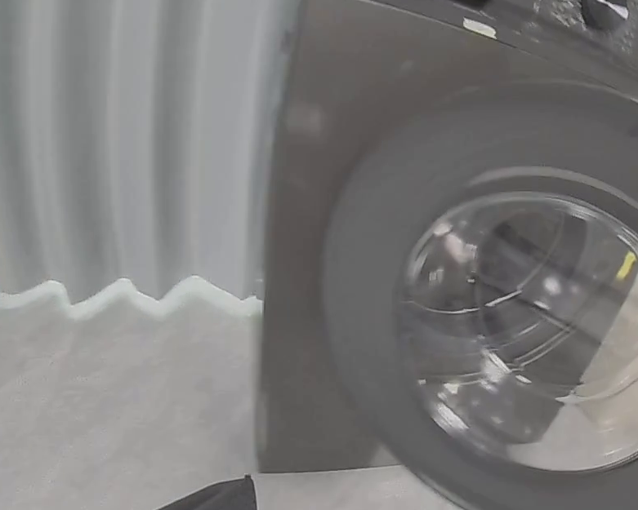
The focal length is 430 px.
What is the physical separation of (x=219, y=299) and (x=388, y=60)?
83.5 cm

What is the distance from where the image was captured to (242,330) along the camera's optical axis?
103.2 cm

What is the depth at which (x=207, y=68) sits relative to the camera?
83.9 cm

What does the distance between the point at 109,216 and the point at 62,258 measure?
0.146 m

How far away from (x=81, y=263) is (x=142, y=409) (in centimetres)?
39.4

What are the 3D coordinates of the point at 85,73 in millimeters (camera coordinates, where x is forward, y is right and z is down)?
(808, -485, -356)

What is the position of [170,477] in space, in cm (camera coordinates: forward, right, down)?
(67.6, -26.8, 36.7)

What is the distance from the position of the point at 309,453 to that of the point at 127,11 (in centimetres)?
86.8

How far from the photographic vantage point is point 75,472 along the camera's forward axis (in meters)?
0.653

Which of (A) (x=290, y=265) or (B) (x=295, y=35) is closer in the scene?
(B) (x=295, y=35)

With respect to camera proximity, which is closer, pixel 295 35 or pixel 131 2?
pixel 295 35

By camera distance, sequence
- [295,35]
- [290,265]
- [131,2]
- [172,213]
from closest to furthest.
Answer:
1. [295,35]
2. [290,265]
3. [131,2]
4. [172,213]

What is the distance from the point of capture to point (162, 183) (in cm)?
93.4

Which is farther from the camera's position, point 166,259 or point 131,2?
point 166,259

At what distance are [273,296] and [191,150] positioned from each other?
21.81 inches

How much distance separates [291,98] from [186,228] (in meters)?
0.705

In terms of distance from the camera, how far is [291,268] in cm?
48.4

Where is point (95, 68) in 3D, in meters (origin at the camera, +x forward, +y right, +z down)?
(0.816, -0.467, -0.369)

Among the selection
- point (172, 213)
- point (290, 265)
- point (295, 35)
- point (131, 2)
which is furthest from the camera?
point (172, 213)

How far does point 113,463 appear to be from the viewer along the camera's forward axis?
2.235ft

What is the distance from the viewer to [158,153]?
2.942ft

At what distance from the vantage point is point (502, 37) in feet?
1.199

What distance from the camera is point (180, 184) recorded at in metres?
0.964
